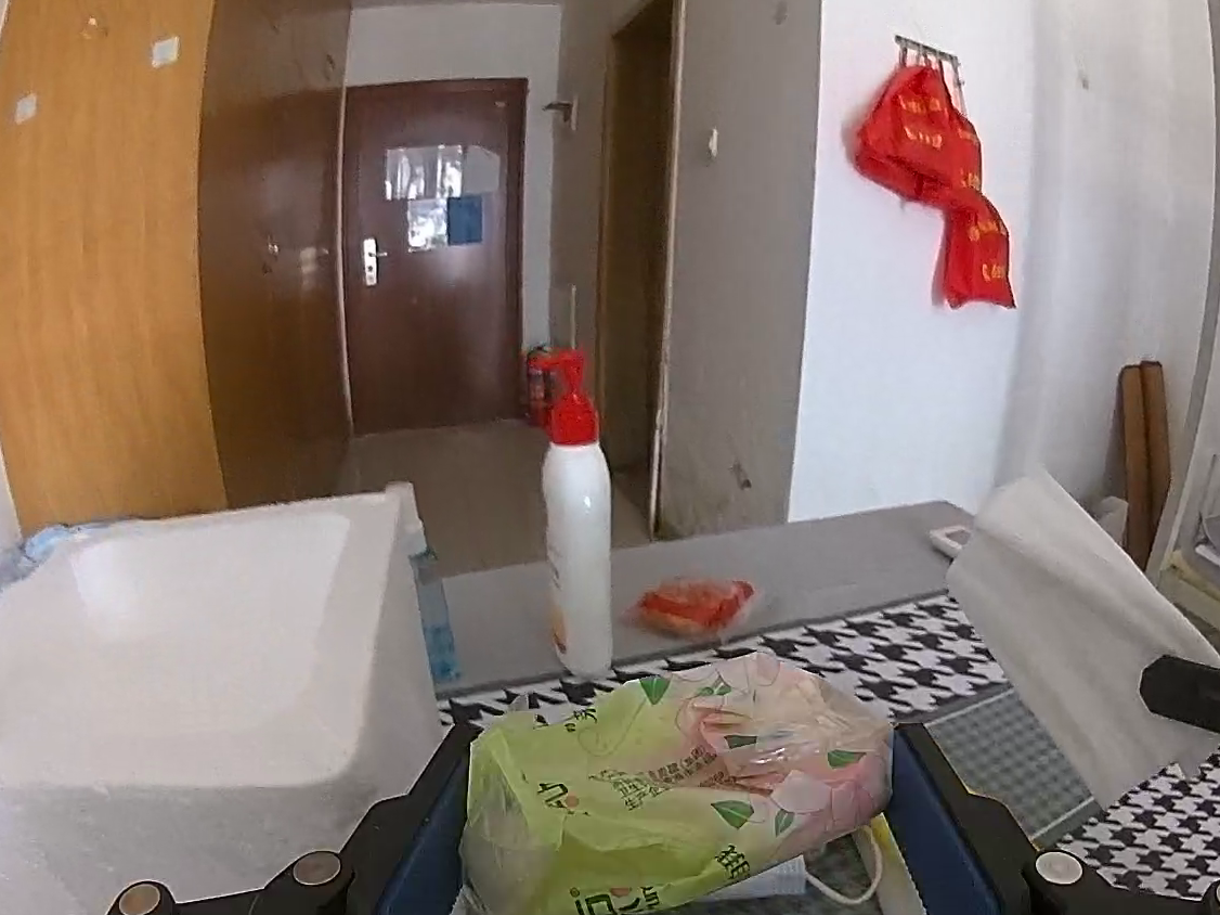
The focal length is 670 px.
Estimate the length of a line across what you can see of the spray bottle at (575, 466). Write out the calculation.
Actual size ≈ 20.1 cm
Endpoints: (572, 349), (583, 676)
Size in the image = sqrt((583 - 572)^2 + (676 - 349)^2) = 327 px
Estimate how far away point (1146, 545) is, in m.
1.997
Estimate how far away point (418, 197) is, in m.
3.063
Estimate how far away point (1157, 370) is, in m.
1.906
